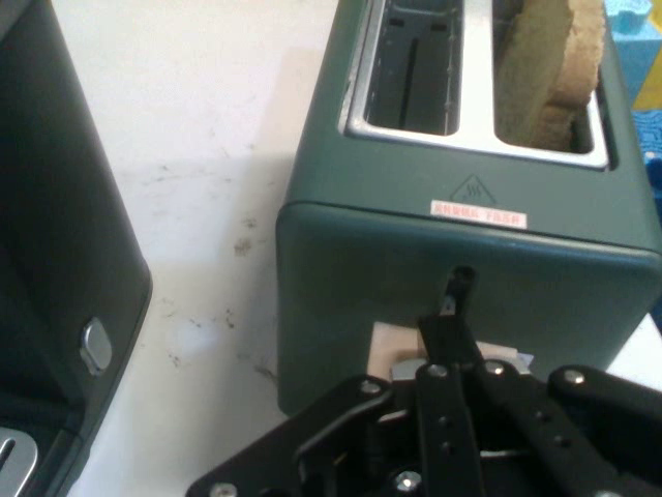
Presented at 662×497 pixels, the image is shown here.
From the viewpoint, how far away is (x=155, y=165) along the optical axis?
1.438 ft

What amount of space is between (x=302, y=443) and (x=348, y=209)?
96mm

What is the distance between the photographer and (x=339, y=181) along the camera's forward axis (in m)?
0.207

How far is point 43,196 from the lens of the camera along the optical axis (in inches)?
9.40

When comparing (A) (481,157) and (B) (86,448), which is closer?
(A) (481,157)

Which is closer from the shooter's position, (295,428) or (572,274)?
(295,428)

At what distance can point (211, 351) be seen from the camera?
344 millimetres

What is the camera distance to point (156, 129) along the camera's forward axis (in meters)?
0.462

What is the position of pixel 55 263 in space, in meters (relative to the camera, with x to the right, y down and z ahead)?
(-0.110, 0.006, 0.251)

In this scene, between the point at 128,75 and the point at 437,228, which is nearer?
the point at 437,228

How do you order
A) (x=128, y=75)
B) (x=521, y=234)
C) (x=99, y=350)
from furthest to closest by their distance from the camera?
1. (x=128, y=75)
2. (x=99, y=350)
3. (x=521, y=234)

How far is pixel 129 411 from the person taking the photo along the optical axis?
319mm

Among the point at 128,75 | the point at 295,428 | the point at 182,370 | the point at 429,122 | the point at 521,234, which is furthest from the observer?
the point at 128,75

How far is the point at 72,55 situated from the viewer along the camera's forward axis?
51.7 centimetres

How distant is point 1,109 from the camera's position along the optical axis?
0.681 feet

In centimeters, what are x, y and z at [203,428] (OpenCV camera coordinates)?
(-6.4, 9.1, 31.6)

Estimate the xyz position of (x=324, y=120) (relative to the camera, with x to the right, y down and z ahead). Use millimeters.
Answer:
(-3, -46, 228)

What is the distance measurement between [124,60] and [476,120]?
1.233 ft

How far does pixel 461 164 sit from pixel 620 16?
3.313 feet

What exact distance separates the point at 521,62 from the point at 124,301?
227 millimetres

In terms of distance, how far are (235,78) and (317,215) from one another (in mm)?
342

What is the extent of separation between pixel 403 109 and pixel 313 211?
0.623ft

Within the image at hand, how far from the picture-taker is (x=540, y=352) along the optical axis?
0.760ft
